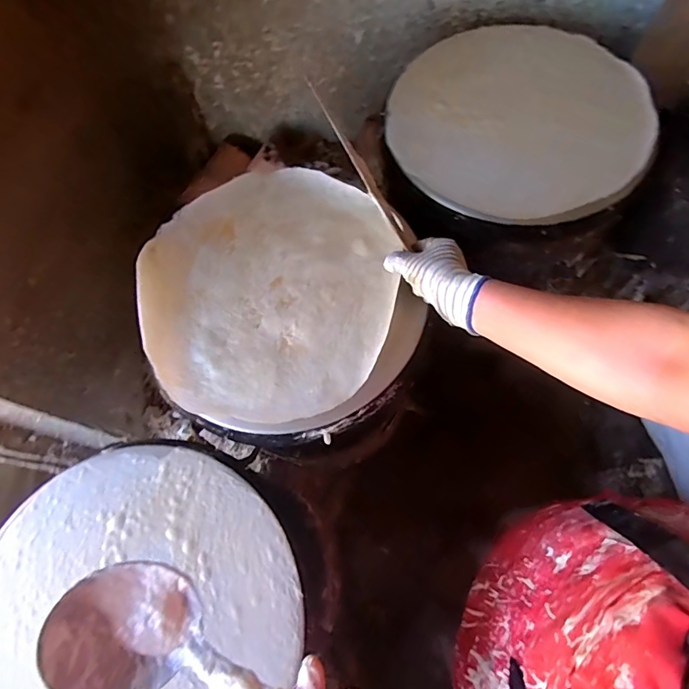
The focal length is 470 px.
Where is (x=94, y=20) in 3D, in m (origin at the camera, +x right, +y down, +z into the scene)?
(-0.446, -0.577, 0.841)

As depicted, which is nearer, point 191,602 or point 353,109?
point 191,602

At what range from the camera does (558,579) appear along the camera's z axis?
0.55m

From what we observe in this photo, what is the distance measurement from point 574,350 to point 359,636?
1.01 meters

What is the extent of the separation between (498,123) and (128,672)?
734 mm

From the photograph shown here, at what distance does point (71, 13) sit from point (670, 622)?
1.16 meters

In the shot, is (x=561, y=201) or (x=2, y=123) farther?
(x=2, y=123)

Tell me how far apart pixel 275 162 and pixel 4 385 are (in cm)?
65.1

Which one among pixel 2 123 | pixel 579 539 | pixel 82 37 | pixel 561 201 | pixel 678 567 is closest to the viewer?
pixel 678 567

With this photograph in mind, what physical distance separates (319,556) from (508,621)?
268 mm

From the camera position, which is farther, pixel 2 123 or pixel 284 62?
pixel 284 62

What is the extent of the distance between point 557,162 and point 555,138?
0.129ft

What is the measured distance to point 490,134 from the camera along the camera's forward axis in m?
0.67

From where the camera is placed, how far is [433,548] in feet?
4.17

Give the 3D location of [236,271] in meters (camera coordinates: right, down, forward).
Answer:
(-0.140, -0.094, 0.614)

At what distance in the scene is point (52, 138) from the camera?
33.05 inches

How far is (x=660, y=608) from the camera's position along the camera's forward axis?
356mm

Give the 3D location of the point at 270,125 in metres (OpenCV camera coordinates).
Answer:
(-0.169, -0.502, 1.083)

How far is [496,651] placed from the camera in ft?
1.95

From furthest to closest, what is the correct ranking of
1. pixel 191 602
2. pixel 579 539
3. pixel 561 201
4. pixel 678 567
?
pixel 561 201 > pixel 579 539 > pixel 678 567 > pixel 191 602

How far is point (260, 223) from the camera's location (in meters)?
0.66

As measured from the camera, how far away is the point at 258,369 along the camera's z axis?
571 mm

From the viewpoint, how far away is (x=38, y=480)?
3.705 ft
